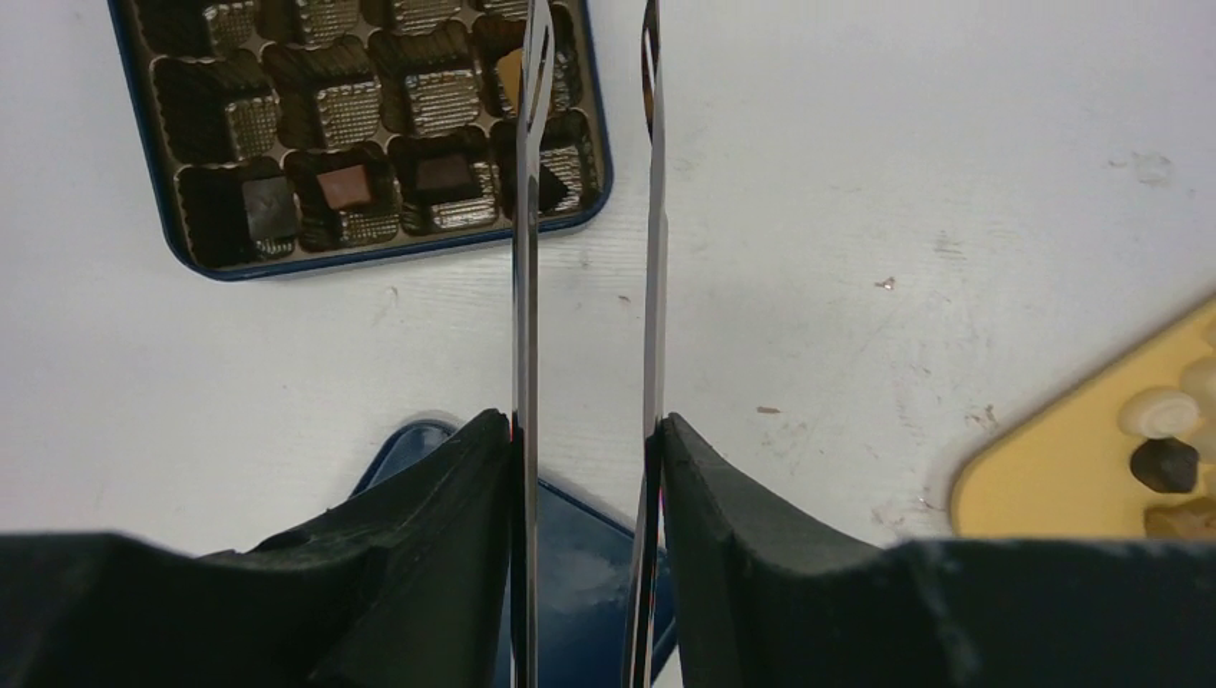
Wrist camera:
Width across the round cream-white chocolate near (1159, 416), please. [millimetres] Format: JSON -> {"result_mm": 26}
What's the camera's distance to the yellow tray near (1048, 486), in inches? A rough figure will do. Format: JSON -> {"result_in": 14}
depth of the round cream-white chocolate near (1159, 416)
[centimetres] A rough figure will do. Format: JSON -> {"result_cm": 33}
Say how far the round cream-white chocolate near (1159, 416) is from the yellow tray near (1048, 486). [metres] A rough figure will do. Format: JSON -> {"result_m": 0.07}
